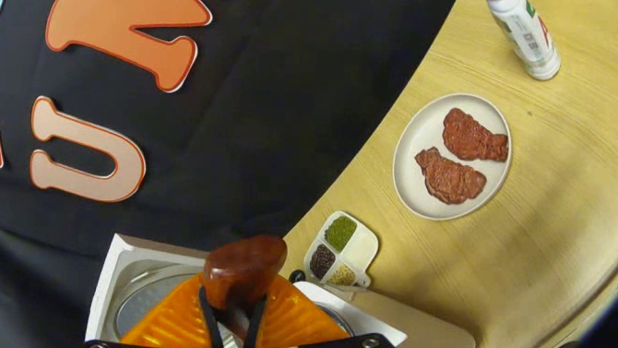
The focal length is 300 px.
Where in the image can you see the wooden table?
[576,196]

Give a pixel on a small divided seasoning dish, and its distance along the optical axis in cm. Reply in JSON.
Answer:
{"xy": [340, 252], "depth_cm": 57.1}

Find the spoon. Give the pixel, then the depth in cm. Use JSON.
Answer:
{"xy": [243, 269], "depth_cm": 10.2}

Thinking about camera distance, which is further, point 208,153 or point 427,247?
point 208,153

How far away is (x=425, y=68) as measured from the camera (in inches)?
21.34

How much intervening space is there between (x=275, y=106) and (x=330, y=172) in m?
0.263

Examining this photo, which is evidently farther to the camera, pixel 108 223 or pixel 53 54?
pixel 108 223

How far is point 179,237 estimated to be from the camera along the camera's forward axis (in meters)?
0.812

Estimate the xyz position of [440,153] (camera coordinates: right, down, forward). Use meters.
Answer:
(0.221, -0.030, 0.459)

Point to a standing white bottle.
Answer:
(521,25)

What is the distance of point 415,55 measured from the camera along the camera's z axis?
62.5 cm

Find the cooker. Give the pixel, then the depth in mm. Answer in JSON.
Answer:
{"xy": [139, 279], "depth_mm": 250}

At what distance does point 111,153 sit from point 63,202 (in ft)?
0.927

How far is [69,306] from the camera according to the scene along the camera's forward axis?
0.572 metres

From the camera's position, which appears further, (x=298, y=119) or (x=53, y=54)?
(x=298, y=119)

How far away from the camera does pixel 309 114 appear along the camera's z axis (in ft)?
2.104

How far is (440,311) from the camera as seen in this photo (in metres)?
0.362

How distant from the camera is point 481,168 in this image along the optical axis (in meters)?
0.386

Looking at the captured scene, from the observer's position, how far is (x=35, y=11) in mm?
293

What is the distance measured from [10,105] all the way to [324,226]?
788mm

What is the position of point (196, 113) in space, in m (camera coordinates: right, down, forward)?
(-0.227, -0.140, 0.559)

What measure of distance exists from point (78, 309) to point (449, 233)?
0.932 m
